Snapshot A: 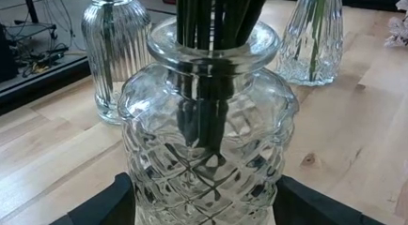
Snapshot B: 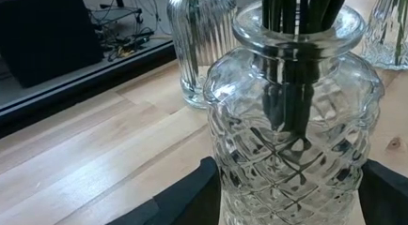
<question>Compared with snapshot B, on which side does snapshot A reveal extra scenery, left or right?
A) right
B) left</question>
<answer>A)</answer>
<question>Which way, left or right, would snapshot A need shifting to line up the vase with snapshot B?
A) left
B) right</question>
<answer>B)</answer>
